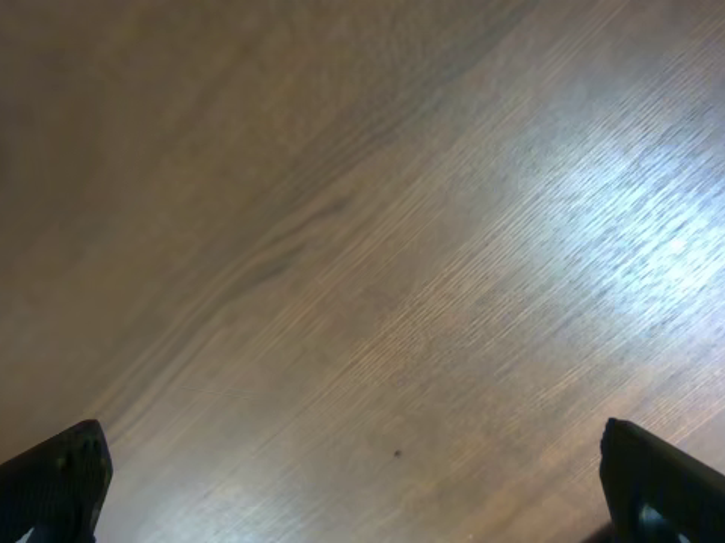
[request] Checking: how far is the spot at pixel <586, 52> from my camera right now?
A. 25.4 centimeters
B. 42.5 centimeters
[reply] A
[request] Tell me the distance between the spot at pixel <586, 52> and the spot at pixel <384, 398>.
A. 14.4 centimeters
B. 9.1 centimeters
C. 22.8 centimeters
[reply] C
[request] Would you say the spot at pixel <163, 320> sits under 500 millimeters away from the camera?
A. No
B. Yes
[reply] B
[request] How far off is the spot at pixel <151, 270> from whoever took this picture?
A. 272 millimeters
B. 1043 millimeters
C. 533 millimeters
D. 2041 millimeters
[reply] A
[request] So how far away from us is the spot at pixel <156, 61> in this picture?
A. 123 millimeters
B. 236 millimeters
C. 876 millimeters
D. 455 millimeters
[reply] B
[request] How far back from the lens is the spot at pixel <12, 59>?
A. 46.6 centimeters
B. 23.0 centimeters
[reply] B
